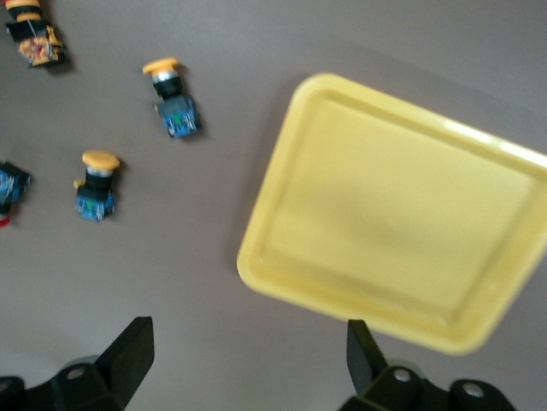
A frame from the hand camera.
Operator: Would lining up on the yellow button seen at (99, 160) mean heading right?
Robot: No.
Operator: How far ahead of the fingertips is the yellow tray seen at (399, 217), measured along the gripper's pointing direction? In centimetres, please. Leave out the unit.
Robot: 24.5
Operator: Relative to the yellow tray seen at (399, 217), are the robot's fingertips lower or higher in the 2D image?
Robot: Lower.
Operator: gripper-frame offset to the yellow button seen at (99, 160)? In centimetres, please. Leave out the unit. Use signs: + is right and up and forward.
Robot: -19.2, 8.7, 23.2
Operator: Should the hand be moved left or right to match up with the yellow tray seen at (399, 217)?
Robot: right
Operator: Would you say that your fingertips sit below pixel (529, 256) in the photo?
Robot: Yes.
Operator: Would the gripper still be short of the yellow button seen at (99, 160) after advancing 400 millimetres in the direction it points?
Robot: No.
